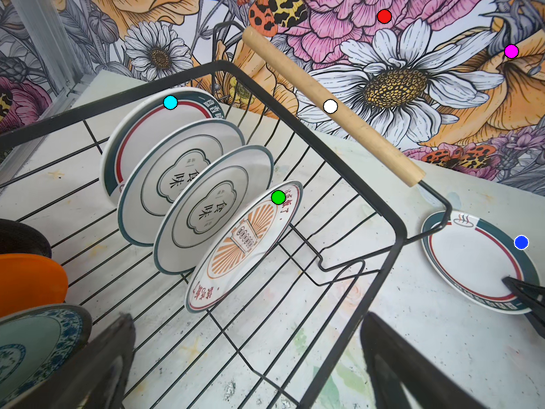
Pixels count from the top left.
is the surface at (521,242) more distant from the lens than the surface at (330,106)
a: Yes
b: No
a: Yes
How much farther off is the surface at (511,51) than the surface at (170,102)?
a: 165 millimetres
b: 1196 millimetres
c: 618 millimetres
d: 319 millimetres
a: 165 millimetres
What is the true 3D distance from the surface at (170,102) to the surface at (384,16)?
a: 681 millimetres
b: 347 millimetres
b: 347 millimetres
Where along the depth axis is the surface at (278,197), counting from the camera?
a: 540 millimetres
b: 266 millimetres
b: 266 millimetres
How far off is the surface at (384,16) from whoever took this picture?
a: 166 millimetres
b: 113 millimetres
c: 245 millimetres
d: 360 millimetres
d: 360 millimetres
